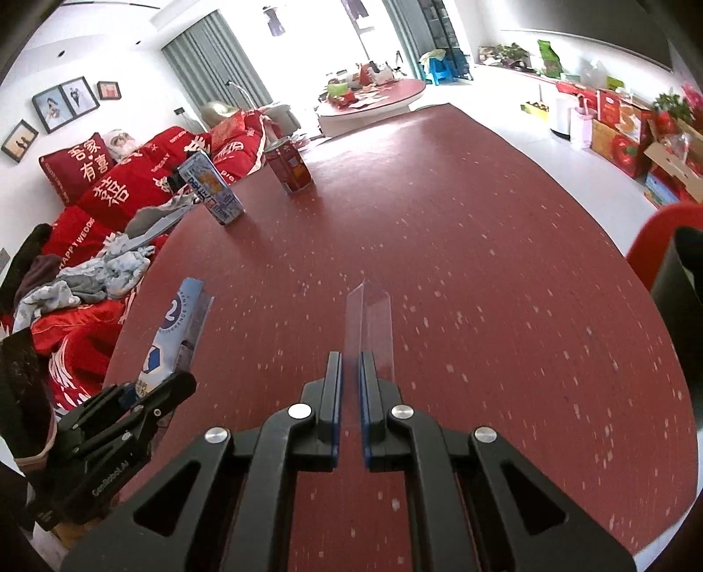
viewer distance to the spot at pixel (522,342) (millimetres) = 148
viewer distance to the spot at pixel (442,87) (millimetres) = 2401
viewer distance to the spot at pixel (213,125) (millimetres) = 2335
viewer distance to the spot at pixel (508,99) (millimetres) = 1658
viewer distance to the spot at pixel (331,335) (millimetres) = 213
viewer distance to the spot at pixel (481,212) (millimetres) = 232
